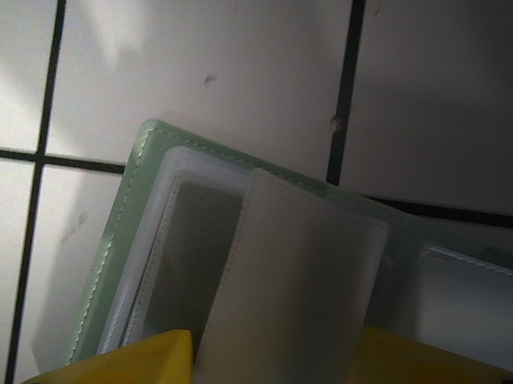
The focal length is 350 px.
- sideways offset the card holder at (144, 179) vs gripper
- 3.9 centimeters left
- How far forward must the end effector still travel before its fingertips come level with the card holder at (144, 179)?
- 3.8 centimeters
